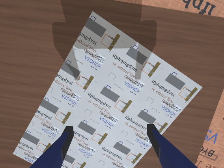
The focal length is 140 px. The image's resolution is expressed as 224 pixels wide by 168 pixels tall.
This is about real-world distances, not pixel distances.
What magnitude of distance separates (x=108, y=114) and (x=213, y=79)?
0.590ft

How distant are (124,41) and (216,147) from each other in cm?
25.6

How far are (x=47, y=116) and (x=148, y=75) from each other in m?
0.189

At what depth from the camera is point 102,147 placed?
0.261 metres

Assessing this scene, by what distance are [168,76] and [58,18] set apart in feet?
0.628

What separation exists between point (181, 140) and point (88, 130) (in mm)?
168

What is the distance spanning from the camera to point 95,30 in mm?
209

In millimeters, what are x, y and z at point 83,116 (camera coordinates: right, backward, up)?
(-51, -244, -57)

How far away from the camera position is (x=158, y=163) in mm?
270

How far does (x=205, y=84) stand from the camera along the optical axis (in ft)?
0.758

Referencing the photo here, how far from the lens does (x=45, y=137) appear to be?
25.4cm

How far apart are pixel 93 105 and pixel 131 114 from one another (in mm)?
69

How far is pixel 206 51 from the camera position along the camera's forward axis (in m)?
0.218

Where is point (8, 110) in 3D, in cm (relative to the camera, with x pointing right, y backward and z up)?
(-18.3, -24.1, -4.6)

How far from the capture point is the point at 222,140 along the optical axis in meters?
0.260

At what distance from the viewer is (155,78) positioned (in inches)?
8.97

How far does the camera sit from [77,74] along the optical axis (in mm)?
225

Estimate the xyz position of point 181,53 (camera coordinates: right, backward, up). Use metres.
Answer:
(0.108, -0.218, 0.047)
